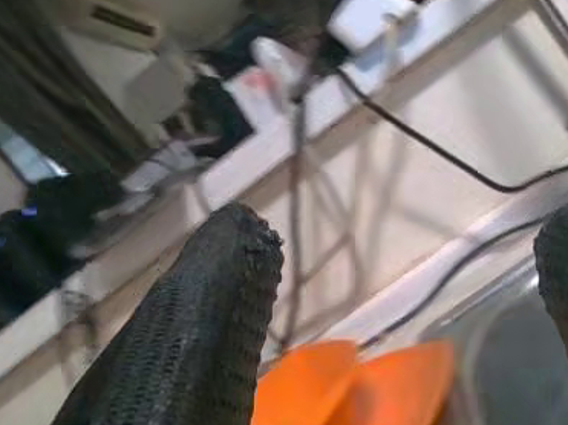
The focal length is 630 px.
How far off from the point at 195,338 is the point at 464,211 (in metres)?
0.557

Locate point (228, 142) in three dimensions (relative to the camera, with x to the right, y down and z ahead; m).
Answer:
(-0.056, -0.072, 0.648)

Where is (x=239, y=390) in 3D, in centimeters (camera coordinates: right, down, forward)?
(-0.6, 2.3, 8.1)

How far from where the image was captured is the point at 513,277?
0.506 m

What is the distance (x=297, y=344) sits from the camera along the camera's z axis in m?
0.642

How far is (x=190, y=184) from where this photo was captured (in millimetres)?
596

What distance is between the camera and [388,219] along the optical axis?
60.8 centimetres

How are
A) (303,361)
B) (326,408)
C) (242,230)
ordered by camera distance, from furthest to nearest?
(303,361) > (326,408) > (242,230)

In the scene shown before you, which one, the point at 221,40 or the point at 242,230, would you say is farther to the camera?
the point at 221,40

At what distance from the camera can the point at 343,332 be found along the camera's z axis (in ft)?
2.041

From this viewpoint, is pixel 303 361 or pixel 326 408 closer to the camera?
pixel 326 408

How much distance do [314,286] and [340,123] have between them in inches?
6.70

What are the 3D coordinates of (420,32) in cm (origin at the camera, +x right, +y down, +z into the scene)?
(12.3, -16.2, 53.8)

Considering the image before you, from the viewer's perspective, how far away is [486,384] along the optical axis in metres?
0.428

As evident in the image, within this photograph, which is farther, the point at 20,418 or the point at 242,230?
the point at 20,418

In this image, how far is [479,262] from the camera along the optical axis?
1.883ft

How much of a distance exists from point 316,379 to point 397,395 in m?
0.073

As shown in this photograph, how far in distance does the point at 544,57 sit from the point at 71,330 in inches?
21.39

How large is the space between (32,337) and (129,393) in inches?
25.90

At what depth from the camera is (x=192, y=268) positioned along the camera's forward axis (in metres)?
0.083

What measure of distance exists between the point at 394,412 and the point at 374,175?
0.796 ft

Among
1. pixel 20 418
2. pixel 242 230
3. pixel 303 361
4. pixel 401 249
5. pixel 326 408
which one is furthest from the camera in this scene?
pixel 20 418

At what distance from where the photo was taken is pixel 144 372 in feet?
0.221
